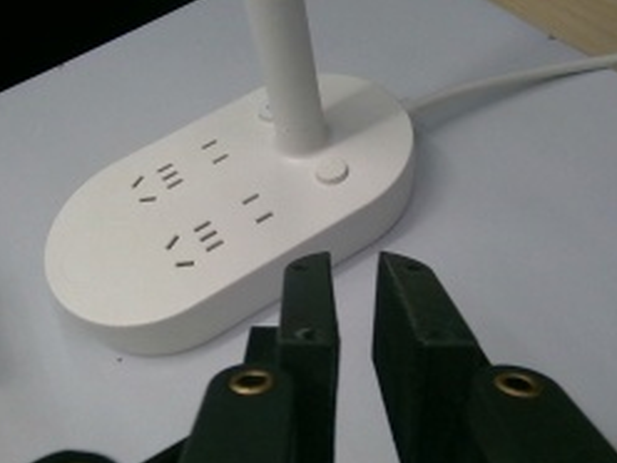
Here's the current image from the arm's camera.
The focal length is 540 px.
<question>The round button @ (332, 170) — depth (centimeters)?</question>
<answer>about 23.9 cm</answer>
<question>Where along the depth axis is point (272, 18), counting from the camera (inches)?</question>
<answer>about 7.7 in</answer>
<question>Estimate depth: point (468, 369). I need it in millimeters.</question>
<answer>about 75 mm</answer>
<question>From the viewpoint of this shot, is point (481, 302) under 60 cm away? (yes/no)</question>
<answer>yes</answer>
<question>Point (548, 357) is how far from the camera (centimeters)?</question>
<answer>about 20.6 cm</answer>
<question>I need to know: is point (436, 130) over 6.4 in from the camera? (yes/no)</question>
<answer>yes</answer>
